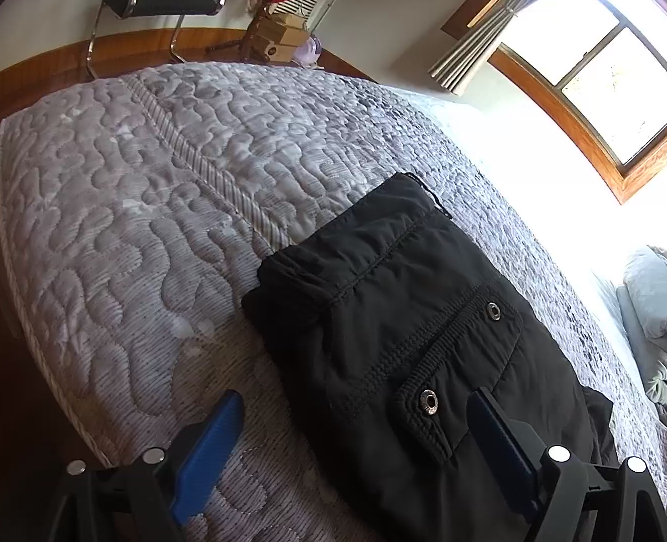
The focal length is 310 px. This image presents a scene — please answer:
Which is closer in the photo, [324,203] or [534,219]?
[324,203]

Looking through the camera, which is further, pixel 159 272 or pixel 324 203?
pixel 324 203

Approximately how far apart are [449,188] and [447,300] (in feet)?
1.03

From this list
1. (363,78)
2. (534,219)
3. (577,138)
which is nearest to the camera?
(534,219)

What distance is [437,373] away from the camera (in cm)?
13.6

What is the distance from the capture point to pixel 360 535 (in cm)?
10.5

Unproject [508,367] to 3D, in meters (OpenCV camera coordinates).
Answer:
(0.104, 0.055, 0.155)

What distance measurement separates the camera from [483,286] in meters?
0.18

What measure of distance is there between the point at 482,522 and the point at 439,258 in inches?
6.01

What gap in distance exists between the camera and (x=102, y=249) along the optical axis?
129 mm

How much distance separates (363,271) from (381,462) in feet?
0.29

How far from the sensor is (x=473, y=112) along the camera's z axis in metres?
1.23

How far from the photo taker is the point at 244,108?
25.8 cm

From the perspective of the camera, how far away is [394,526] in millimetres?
94

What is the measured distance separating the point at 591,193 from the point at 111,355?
2343mm

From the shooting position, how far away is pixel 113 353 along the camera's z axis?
0.11m

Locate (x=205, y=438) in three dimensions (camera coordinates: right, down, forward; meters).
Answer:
(-0.040, 0.049, 0.077)

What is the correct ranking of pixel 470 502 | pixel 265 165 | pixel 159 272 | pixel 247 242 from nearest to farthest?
pixel 470 502
pixel 159 272
pixel 247 242
pixel 265 165

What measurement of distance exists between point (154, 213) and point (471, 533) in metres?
0.24

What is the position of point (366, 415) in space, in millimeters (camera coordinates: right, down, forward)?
(13, 57, 112)

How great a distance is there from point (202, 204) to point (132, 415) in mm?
129

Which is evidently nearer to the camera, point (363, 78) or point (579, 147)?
point (579, 147)

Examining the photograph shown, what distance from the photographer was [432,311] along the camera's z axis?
0.16m
